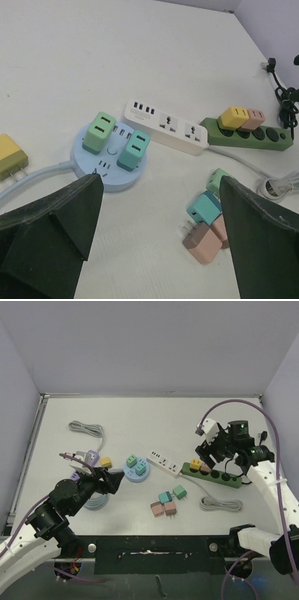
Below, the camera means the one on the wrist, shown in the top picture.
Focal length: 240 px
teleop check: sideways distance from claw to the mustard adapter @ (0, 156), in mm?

194 mm to the left

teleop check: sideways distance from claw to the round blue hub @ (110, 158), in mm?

78 mm to the left

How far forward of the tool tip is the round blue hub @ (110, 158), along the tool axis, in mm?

126 mm

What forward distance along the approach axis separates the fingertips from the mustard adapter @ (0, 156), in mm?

91 mm

